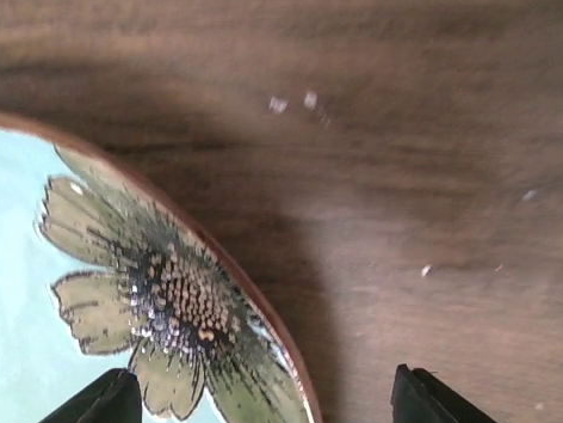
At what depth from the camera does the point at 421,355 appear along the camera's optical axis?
5.06 inches

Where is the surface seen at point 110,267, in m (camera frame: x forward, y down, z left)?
(0.130, 0.016, 0.049)

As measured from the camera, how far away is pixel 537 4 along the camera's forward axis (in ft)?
0.328

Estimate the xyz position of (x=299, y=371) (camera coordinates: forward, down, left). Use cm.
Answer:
(11.6, 4.0, -0.5)

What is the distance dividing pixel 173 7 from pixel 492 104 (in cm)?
8.0

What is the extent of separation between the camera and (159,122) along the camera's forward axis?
0.420ft

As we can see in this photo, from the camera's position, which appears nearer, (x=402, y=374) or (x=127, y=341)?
(x=402, y=374)

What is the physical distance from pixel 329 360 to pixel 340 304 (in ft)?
0.062

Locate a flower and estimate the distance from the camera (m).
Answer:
(173, 300), 0.128 m

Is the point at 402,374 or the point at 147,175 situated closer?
the point at 402,374

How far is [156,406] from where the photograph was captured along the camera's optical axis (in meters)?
0.142

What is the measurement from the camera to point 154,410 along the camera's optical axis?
0.142m

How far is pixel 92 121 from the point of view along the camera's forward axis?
0.133 meters

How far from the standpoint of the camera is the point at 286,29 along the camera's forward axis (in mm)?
113

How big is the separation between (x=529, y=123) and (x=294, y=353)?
2.99 inches

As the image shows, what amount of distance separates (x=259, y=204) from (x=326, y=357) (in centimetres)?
4.9

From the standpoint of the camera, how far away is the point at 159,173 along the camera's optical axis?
132 mm
